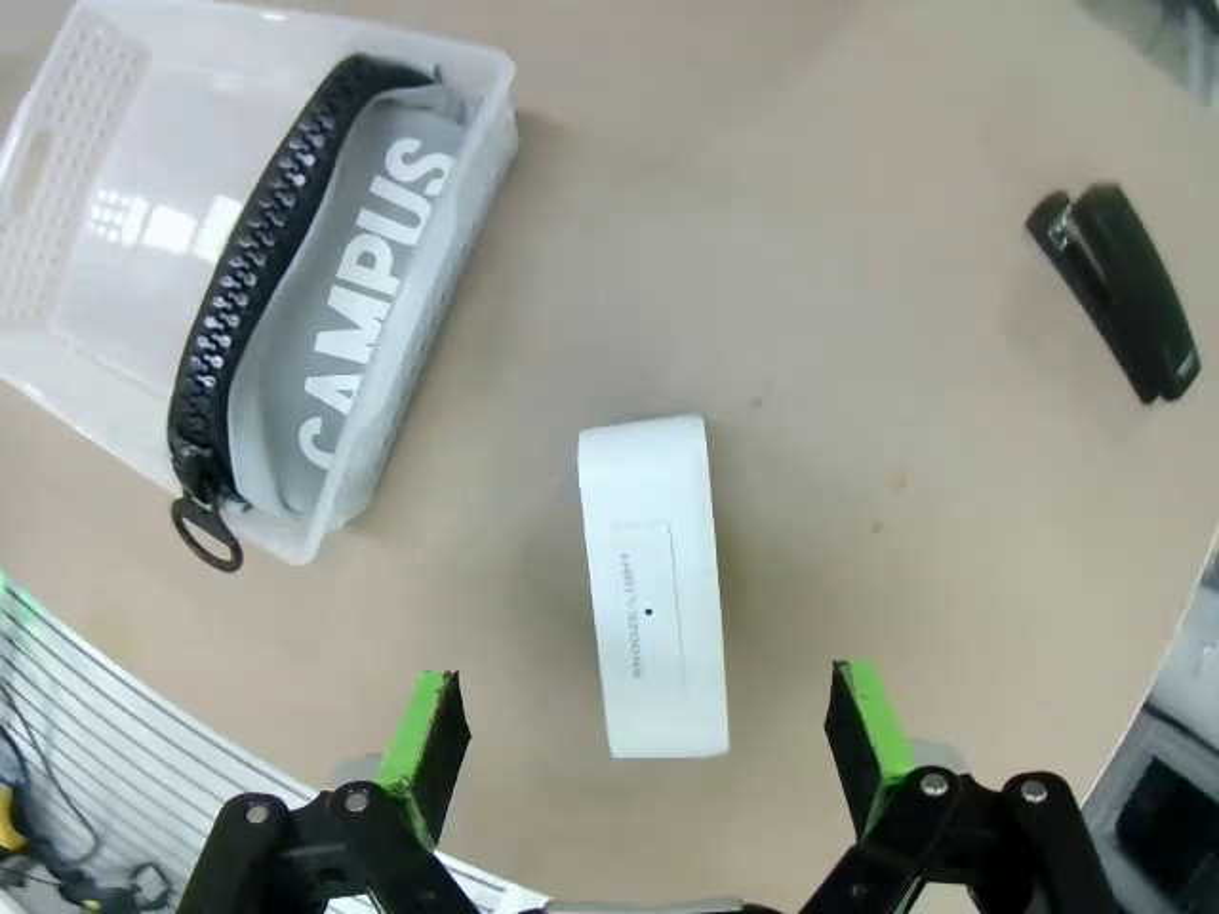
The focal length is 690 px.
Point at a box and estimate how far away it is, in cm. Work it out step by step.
Position in the image: (654, 581)
Endpoints: (639, 421), (670, 759)
Size in pixels = √((670 - 639)² + (759 - 421)²) = 339 px
Physical size ≈ 13.1 cm
Depth = focal length × physical size / size in pixels = 690 × 13.1 / 339 = 26.7 cm
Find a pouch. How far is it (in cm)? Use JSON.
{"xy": [353, 305], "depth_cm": 27.1}
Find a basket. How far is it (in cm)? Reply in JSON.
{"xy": [107, 136], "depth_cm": 30.8}
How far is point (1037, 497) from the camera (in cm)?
30.1
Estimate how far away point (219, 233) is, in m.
0.32
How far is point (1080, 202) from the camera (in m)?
0.25
